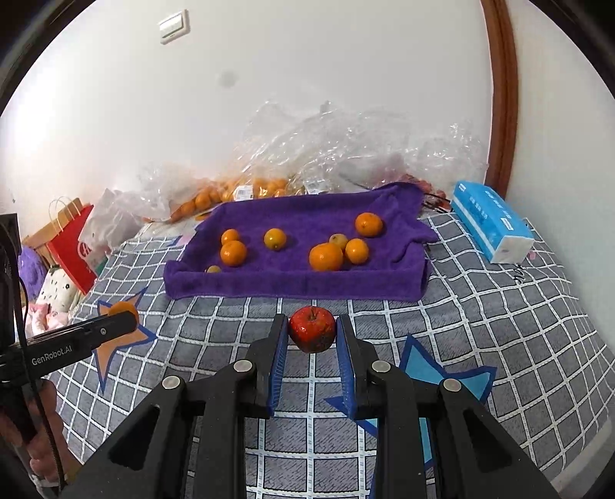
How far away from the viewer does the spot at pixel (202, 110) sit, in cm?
around 44.8 cm
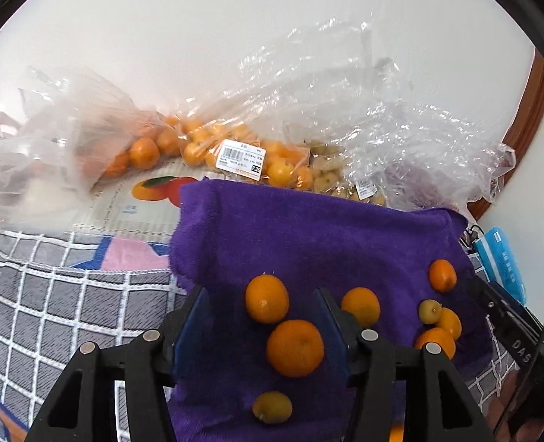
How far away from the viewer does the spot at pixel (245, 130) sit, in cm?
around 25.5 cm
